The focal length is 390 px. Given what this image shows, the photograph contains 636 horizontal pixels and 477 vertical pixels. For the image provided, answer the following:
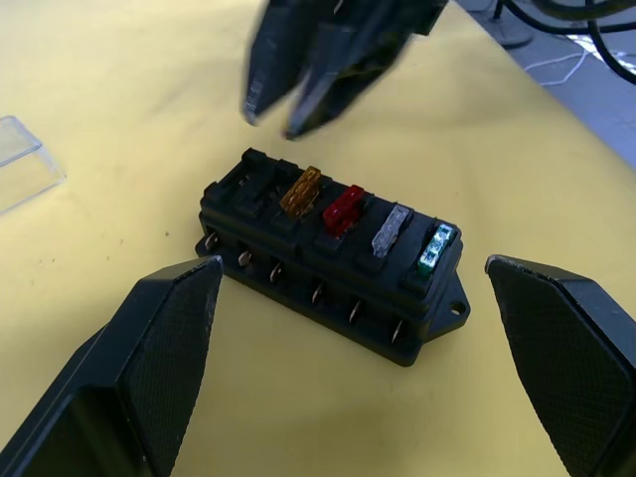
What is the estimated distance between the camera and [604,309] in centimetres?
6.7

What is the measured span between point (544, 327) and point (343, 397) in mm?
72

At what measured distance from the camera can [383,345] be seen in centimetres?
13.2

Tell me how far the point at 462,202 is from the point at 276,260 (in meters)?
0.094

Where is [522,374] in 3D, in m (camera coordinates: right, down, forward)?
(0.045, 0.031, 0.086)

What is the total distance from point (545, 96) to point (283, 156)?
17.3 centimetres

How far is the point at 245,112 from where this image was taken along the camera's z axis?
0.119 m

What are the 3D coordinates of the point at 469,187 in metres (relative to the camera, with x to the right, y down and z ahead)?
(0.074, -0.023, 0.189)

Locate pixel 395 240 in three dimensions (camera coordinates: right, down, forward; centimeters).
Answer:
(2.6, 0.2, 13.0)

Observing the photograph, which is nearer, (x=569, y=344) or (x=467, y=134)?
(x=569, y=344)

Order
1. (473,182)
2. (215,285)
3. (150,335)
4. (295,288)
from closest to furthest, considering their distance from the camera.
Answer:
(150,335) → (215,285) → (295,288) → (473,182)

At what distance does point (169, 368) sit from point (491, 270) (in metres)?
0.081

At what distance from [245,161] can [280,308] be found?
0.060 meters

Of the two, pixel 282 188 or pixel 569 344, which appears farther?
pixel 282 188

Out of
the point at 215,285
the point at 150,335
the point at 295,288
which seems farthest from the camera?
the point at 295,288

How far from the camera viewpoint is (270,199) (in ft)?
0.485

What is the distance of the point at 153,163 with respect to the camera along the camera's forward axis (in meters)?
0.197

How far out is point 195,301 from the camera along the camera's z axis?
82 millimetres

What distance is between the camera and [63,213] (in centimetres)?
17.7

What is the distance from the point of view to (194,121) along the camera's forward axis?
21.9cm

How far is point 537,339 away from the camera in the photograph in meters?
0.080

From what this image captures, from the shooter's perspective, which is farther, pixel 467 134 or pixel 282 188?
pixel 467 134

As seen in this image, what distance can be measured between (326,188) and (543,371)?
0.311 feet
